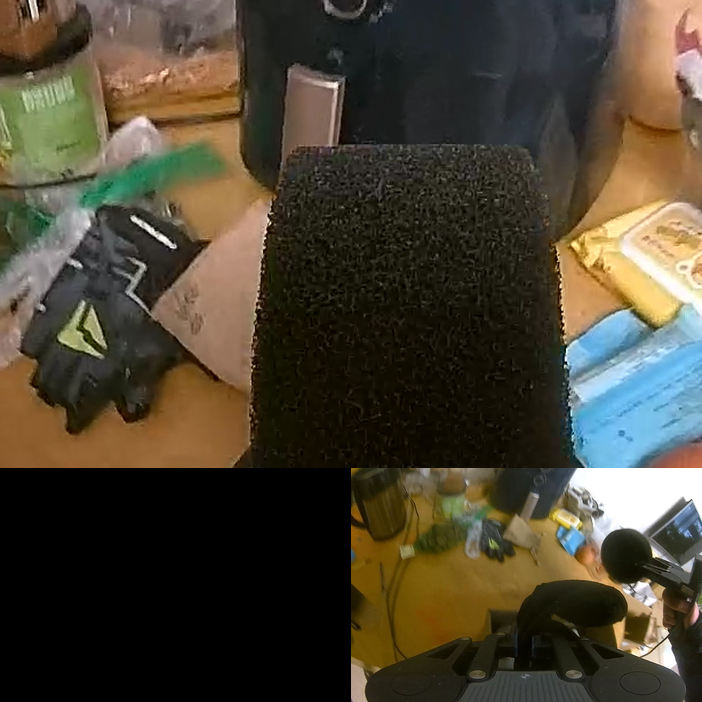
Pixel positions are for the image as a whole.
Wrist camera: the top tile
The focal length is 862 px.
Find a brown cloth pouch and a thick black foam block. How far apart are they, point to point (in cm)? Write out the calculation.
Brown cloth pouch: pixel (218, 302), depth ~ 47.9 cm
Thick black foam block: pixel (412, 399), depth ~ 9.5 cm
Offset in the image plane ~ 11.0 cm
Depth offset = 47.9 - 9.5 = 38.4 cm
Total distance = sqrt(offset in the image plane**2 + depth offset**2) = sqrt(11.0**2 + 38.4**2) = 39.9 cm
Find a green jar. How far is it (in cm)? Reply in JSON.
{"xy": [40, 113], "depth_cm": 56.5}
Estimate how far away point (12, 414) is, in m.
0.451
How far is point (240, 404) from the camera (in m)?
0.471
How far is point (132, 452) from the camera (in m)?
0.440
